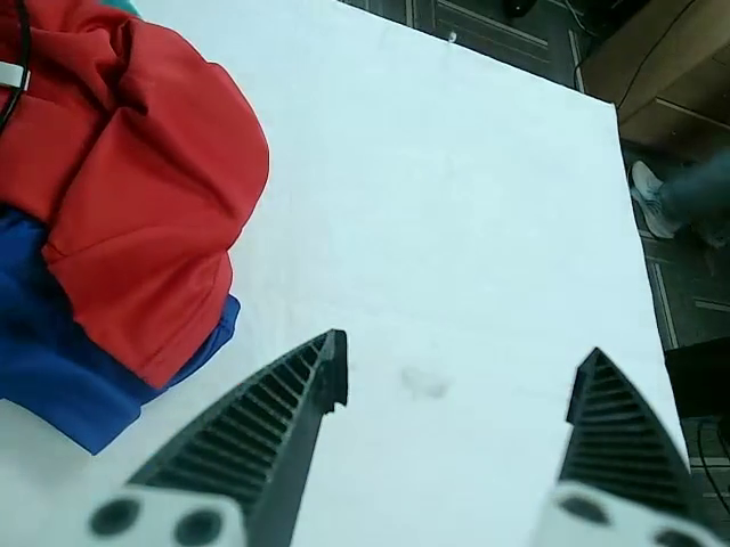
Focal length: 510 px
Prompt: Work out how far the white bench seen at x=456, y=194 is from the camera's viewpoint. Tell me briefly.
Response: 45.0 cm from the camera.

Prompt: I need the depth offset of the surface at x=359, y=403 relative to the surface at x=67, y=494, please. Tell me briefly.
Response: Approximately 7.8 cm.

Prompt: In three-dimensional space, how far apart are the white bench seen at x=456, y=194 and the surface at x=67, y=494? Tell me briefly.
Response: I get 34.8 cm.

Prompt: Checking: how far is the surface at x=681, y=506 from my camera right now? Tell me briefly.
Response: That's 7.8 cm.

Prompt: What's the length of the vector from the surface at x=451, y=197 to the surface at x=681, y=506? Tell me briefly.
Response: My estimate is 38.2 cm.

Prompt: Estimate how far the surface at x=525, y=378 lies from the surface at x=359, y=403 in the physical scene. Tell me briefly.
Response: Best guess: 14.3 cm.

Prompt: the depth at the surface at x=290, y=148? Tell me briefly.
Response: Close to 40.0 cm.

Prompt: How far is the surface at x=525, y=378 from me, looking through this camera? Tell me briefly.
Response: It's about 41.1 cm away.

